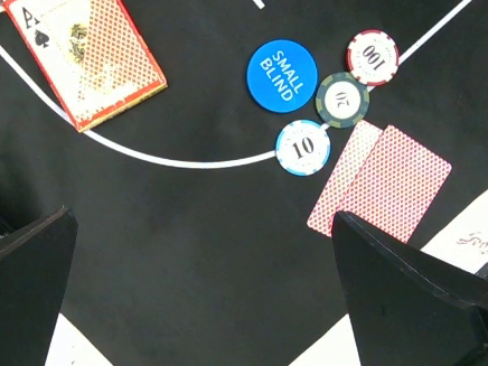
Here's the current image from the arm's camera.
(1) Please work out how wide the blue disc located at x=282, y=73 is.
Solution: 1.9 in
(2) How far apart are the blue disc located at x=282, y=73 and the card located at x=402, y=176 in real space, point to point?
Solution: 4.7 in
